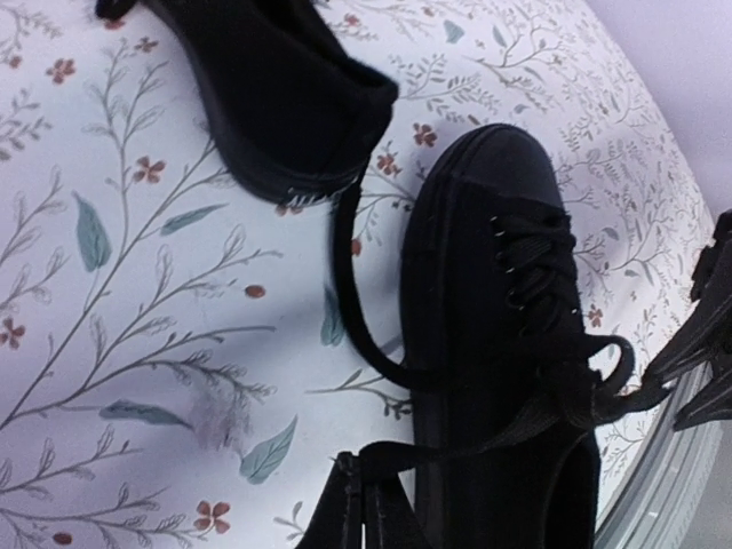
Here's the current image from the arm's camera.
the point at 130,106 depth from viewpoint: 14.5 centimeters.
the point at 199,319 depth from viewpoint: 13.8 centimeters.
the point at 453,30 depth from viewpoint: 25.8 centimeters.
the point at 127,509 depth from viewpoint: 10.6 centimeters.
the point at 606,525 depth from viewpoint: 19.8 centimeters.
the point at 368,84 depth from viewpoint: 11.0 centimeters.
